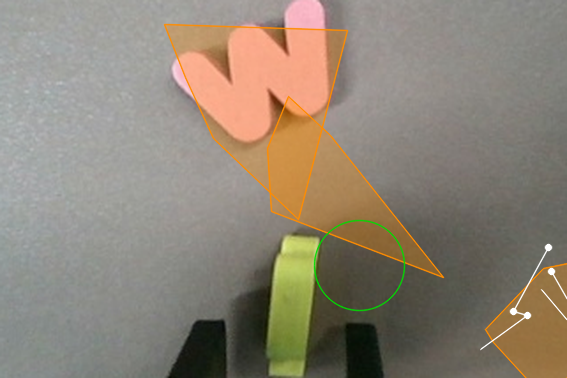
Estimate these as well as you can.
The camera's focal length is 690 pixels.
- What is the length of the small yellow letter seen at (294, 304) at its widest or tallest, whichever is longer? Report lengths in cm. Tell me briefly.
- About 3.3 cm.
